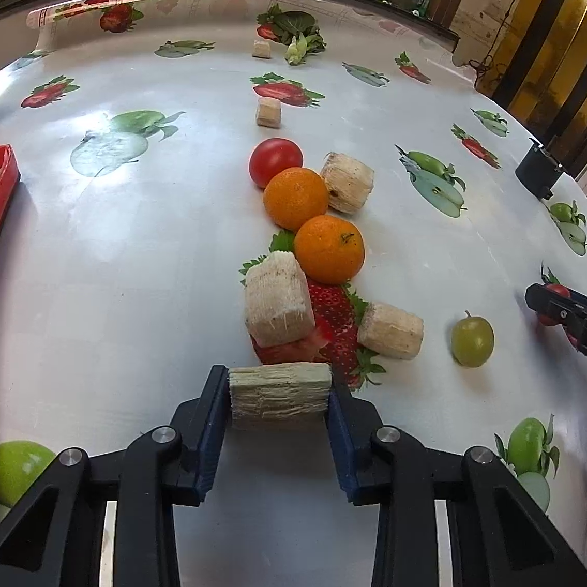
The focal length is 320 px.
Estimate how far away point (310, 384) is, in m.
0.10
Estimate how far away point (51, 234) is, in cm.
14.9
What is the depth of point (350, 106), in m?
0.29
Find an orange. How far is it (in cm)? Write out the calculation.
Location: (329, 248)
Edges: (294, 249), (364, 249)
Apparent size = 364 - 294 = 70 px
Real size: about 3.4 cm
Depth = focal length * real size / apparent size = 320 * 3.4 / 70 = 15.5 cm
